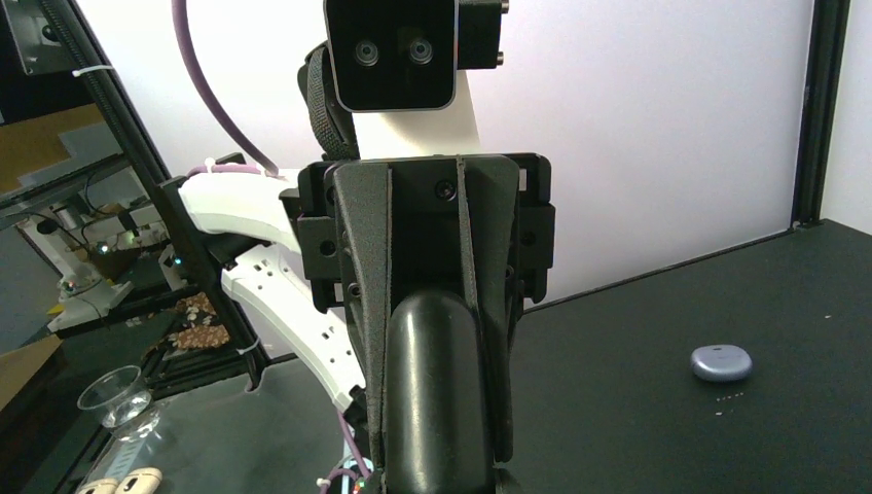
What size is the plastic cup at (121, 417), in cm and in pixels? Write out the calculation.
True size: about 11.2 cm
Opposite edges: (103, 375), (132, 441)
Size in the image = sqrt((132 - 103)^2 + (441 - 375)^2) = 72 px
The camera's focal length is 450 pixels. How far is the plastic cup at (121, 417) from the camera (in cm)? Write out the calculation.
Depth = focal length * true size / size in the image = 450 * 11.2 / 72 = 70.0 cm
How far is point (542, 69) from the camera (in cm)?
64.7
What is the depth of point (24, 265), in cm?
277.3
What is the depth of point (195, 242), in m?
0.45
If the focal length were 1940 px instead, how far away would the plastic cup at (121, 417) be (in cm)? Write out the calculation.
Depth = focal length * true size / size in the image = 1940 * 11.2 / 72 = 301.8 cm
